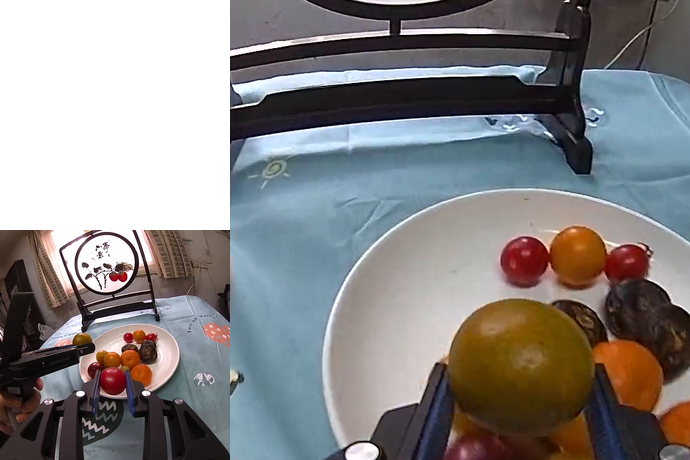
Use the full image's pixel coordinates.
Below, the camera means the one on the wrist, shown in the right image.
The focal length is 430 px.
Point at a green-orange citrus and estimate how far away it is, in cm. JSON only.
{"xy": [522, 366], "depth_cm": 9.6}
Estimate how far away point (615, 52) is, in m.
1.003
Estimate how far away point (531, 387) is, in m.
0.096
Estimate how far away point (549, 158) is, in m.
0.410
